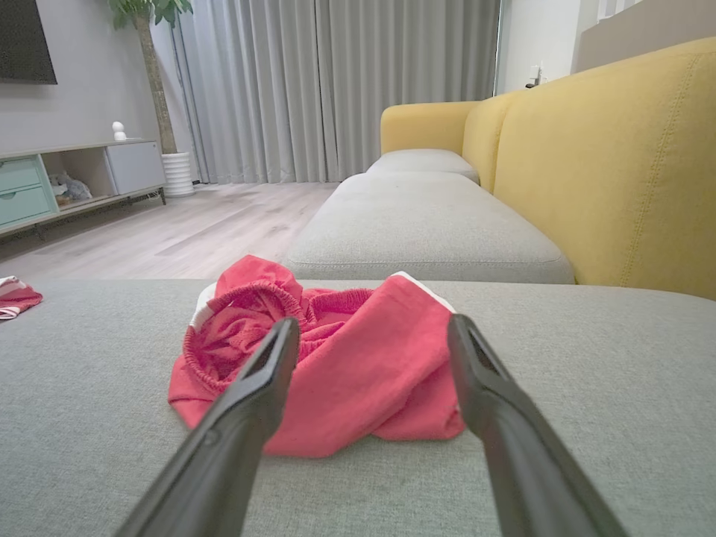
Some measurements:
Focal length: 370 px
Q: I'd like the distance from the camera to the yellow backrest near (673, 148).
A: Approximately 0.50 metres
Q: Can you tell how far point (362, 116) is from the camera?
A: Approximately 3.63 metres
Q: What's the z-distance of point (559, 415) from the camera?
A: Approximately 0.24 metres
